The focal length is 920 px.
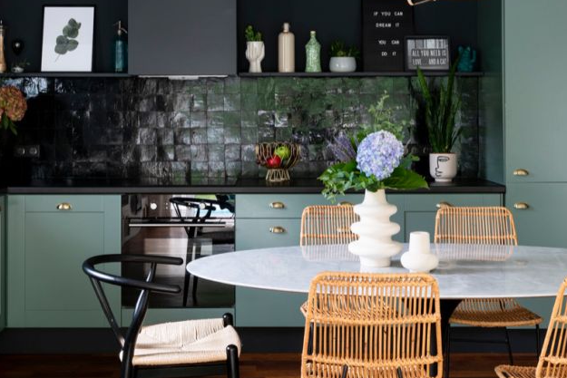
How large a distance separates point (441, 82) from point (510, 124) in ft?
2.13

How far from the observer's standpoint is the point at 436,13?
18.6ft

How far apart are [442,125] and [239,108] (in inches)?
48.6

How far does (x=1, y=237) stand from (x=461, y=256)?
2.59 metres

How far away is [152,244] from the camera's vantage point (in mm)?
5080

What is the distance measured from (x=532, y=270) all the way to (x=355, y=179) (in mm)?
693

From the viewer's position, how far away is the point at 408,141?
5.70 meters

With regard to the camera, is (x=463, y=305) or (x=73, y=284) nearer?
(x=463, y=305)

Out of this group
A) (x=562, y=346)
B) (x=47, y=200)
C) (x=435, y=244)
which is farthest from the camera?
(x=47, y=200)

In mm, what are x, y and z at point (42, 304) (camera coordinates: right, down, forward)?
(-1321, 628, 5053)

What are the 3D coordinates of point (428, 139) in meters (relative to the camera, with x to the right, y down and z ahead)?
(0.89, -0.31, 5.67)

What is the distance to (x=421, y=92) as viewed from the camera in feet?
18.4

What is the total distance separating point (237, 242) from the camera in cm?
506

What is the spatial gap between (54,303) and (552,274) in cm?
290

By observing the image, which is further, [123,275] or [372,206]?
[123,275]

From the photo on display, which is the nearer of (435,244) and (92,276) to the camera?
(92,276)

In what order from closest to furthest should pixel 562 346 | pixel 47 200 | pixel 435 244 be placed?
pixel 562 346, pixel 435 244, pixel 47 200

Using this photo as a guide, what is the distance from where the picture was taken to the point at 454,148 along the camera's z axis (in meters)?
5.71

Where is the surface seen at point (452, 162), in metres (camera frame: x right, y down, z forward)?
(0.98, -0.15, 5.33)

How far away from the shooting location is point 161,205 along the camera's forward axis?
5.06m

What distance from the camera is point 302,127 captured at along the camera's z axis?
565cm

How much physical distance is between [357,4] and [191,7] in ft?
3.57

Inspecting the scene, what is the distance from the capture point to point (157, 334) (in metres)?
3.41
